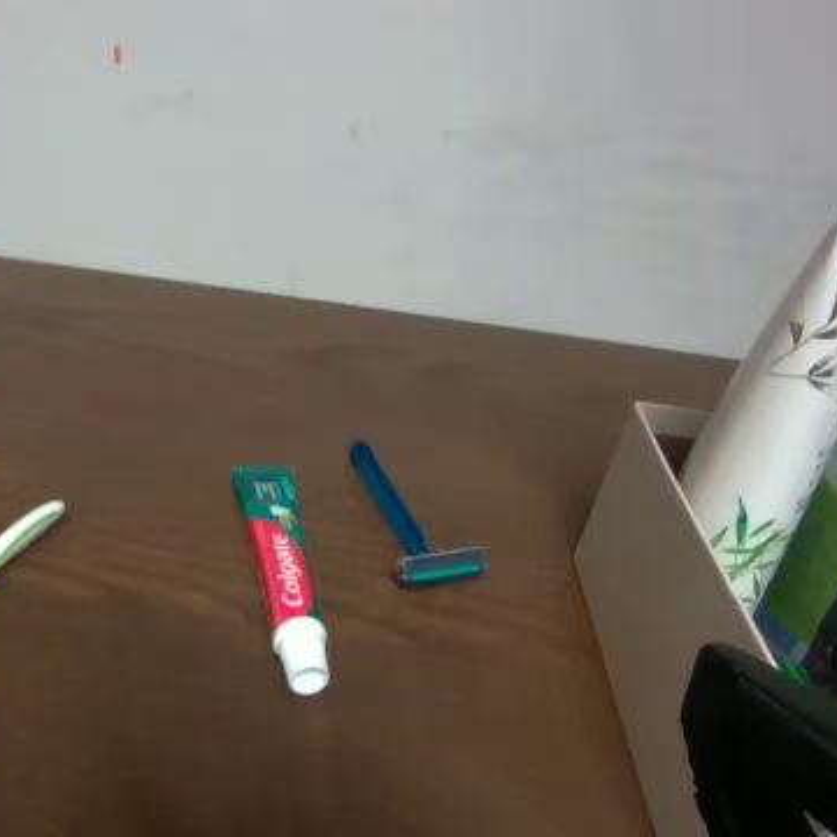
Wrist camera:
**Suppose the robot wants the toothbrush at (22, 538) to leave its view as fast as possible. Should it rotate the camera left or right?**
right

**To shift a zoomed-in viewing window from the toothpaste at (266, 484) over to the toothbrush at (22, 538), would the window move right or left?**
left

